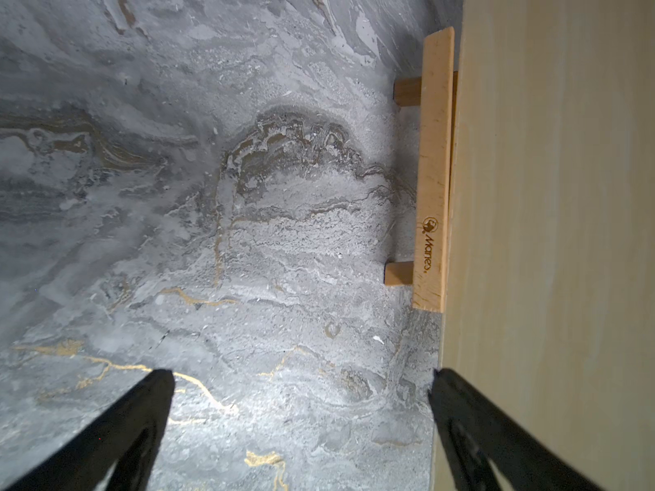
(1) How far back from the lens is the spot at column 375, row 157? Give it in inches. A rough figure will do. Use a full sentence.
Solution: Along the camera's viewing axis, the spot at column 375, row 157 is 9 inches out.
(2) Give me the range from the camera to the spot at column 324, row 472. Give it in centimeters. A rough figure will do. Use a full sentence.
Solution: Measured from the camera, the spot at column 324, row 472 is 22 centimeters away.
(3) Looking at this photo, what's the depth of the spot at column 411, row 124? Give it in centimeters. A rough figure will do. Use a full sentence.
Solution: The spot at column 411, row 124 is at a depth of 27 centimeters.
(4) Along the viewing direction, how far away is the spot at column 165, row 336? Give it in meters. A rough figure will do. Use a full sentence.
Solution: In camera coordinates, the spot at column 165, row 336 has a depth of 0.15 meters.
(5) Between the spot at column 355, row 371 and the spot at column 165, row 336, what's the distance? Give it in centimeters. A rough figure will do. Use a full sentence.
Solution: As the crow flies, the spot at column 355, row 371 to the spot at column 165, row 336 is 15 centimeters.
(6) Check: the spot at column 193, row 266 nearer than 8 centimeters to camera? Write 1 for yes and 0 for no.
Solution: 0
